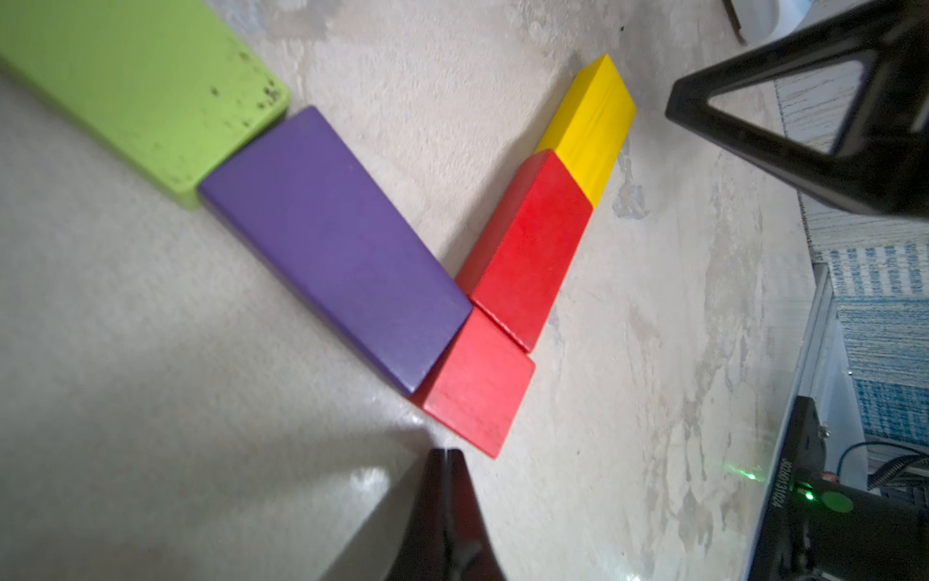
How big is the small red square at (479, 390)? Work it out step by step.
True size ≈ 2.9 cm
Edge pixels: (452, 430), (513, 341)
Size in pixels = √((513 − 452)² + (430 − 341)²) = 108 px
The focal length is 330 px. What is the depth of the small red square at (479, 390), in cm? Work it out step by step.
Depth = focal length × true size / size in pixels = 330 × 2.9 / 108 = 8.9 cm
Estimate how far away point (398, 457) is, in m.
0.09
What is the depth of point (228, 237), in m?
0.07
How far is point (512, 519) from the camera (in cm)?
11.3
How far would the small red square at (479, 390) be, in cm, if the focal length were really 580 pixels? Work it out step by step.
Depth = focal length × true size / size in pixels = 580 × 2.9 / 108 = 15.6 cm
